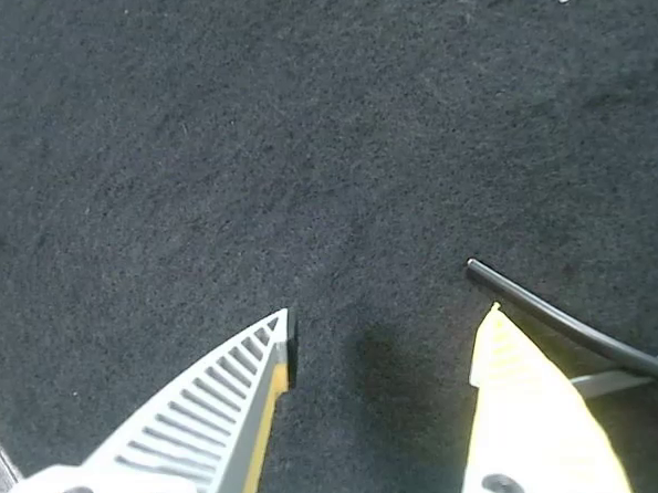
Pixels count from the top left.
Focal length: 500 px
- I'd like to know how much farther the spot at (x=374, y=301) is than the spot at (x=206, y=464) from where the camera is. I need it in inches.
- The spot at (x=374, y=301) is more remote from the camera than the spot at (x=206, y=464) by 2.3 inches.
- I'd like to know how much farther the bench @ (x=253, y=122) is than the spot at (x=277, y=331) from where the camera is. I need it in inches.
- The bench @ (x=253, y=122) is more remote from the camera than the spot at (x=277, y=331) by 1.4 inches.
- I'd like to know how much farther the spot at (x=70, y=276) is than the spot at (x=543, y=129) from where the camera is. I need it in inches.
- The spot at (x=70, y=276) is more remote from the camera than the spot at (x=543, y=129) by 1.3 inches.
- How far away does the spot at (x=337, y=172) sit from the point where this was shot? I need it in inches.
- From the lens, the spot at (x=337, y=172) is about 5.6 inches away.
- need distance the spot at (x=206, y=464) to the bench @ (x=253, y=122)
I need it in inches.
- The spot at (x=206, y=464) and the bench @ (x=253, y=122) sit about 4.0 inches from each other.
